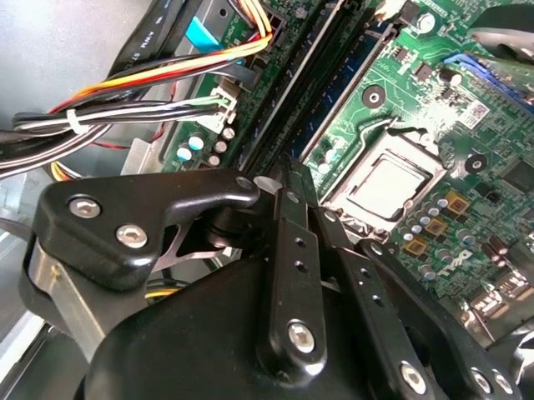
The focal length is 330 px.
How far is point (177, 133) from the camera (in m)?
0.183
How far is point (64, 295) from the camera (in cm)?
7.2
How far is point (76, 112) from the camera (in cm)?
11.9
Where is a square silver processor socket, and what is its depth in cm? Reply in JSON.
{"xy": [382, 185], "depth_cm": 18.9}
